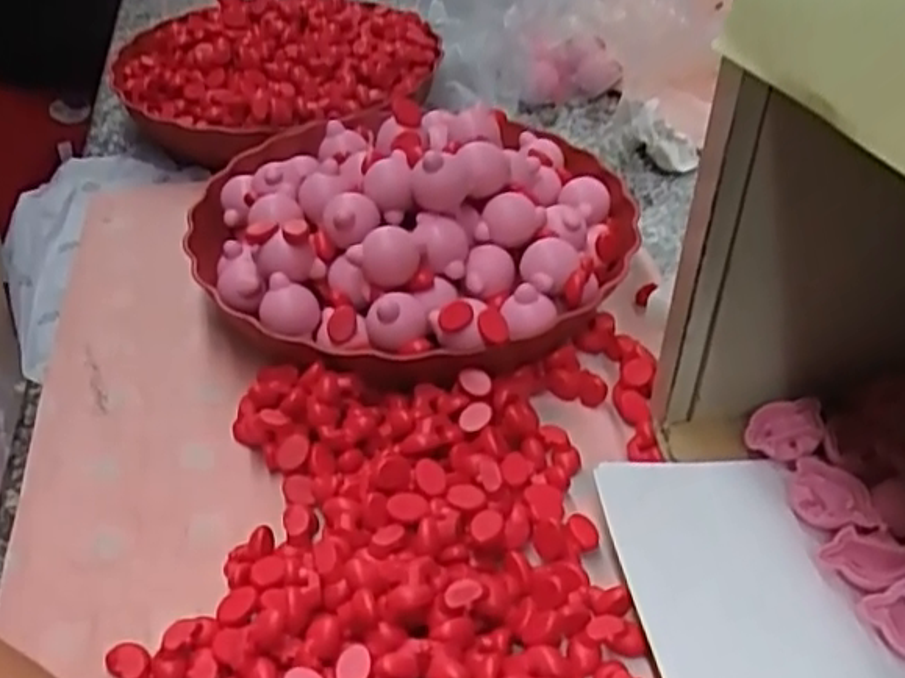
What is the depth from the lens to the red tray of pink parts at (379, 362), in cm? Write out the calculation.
Opposite edges: (183, 232), (638, 249)
True size across the view ≈ 24.5 cm
Size in the image = √((638 − 183)² + (249 − 232)²) = 455 px
Focal length ≈ 900 px
Distance = focal length × true size / size in the image = 900 × 24.5 / 455 = 48.5 cm
